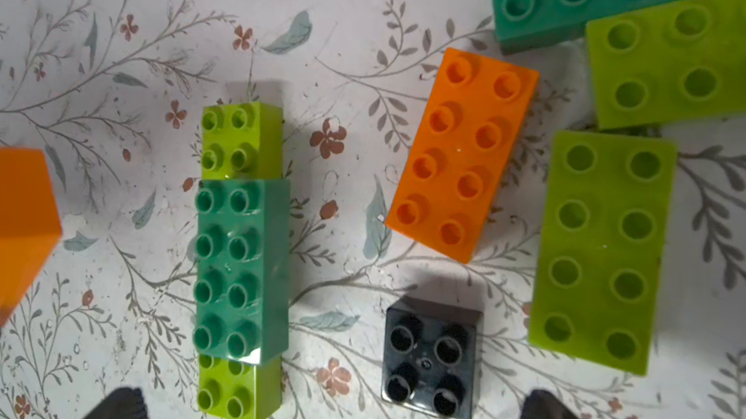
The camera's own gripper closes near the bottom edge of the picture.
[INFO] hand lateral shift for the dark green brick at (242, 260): left 1.3 inches
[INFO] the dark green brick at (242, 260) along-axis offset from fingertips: 2.6 inches
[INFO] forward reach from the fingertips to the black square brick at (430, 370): 1.7 inches
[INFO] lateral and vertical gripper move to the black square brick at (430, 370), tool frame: right 1.3 inches, down 1.5 inches
